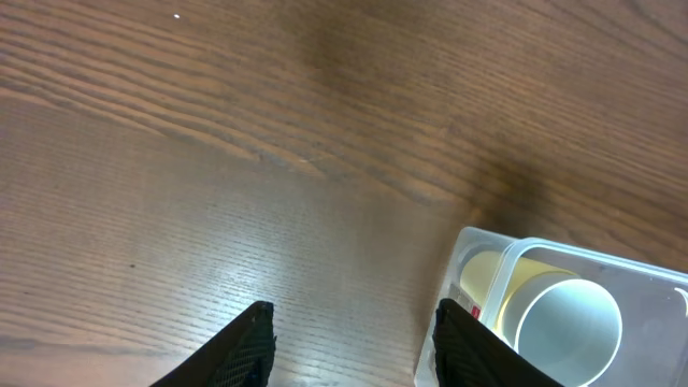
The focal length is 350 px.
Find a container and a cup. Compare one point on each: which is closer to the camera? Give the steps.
Container: at (646, 288), depth: about 35.7 cm
Cup: at (560, 315), depth: about 25.6 cm
Compare the depths: 25.6 < 35.7
Closer: cup
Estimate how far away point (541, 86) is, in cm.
31.8
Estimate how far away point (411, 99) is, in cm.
30.4
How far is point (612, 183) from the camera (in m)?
0.34
